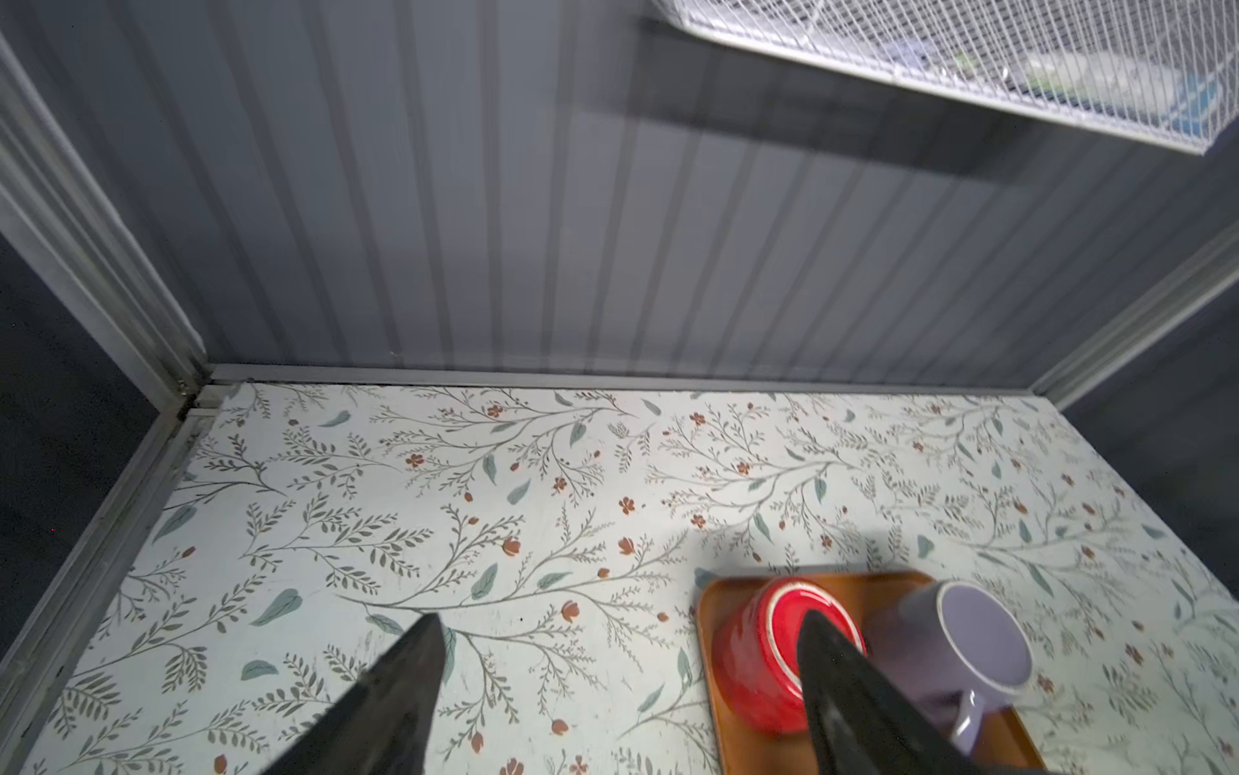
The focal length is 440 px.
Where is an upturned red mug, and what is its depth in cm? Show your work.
Location: (745, 660)
Opposite edges: (737, 714), (827, 592)
Span in the image = √((827 - 737)² + (714 - 592)²) = 152 px
True span ≈ 11.0 cm
Depth = focal length · true span / span in the image = 440 · 11.0 / 152 = 31.8 cm
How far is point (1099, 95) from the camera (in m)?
0.30
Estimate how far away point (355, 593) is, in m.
0.34
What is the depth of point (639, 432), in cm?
49.8
